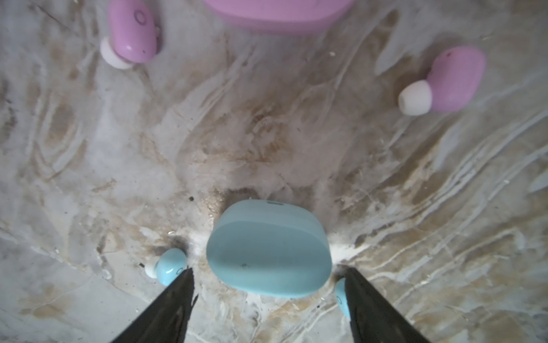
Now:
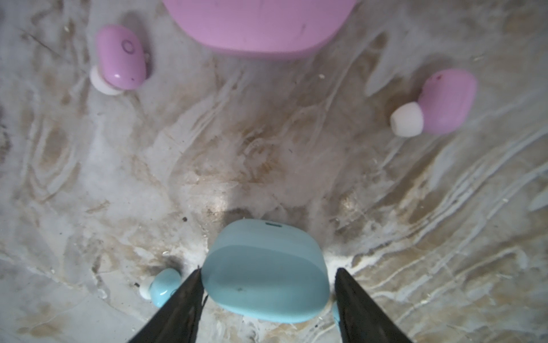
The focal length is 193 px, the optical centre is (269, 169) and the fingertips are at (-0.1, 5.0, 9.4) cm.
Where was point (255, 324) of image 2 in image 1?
[258, 304]
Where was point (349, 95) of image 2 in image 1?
[359, 73]
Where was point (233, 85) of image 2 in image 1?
[243, 62]
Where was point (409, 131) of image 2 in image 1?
[417, 110]
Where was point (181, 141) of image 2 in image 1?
[190, 118]
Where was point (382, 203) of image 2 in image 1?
[387, 183]
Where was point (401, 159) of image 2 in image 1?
[407, 139]
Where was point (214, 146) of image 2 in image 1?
[222, 124]
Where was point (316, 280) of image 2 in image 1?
[320, 261]
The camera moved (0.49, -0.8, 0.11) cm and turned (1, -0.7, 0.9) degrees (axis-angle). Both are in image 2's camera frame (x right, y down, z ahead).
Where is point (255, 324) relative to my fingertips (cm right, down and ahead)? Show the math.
Match in image 1: (258, 304)
Lens distortion: small, but non-square pixels can throw off triangulation
Depth by eye ≈ 13.0 cm
Right of the camera ≈ -0.9 cm
Down from the camera ≈ 9.8 cm
From the fingertips = (right, down, depth) − fingertips = (-0.9, 9.8, 13.0) − (-0.1, 5.0, 9.4) = (-0.8, 4.8, 3.6) cm
Between the fingers? no
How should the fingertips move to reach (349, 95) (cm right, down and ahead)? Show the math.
Match in image 1: (359, 73)
Lens distortion: small, but non-square pixels can throw off triangulation
Depth by eye ≈ 8.1 cm
Right of the camera ≈ 3.4 cm
Down from the camera ≈ -2.9 cm
From the fingertips = (right, down, depth) − fingertips = (3.4, -2.9, 8.1) − (-0.1, 5.0, 9.4) = (3.5, -7.9, -1.3) cm
Between the fingers? no
